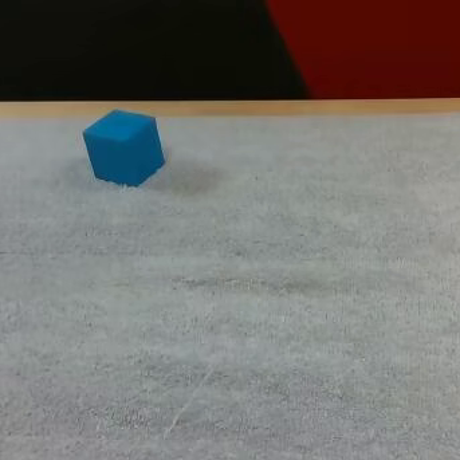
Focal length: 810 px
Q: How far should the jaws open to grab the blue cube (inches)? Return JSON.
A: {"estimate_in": 2.2}
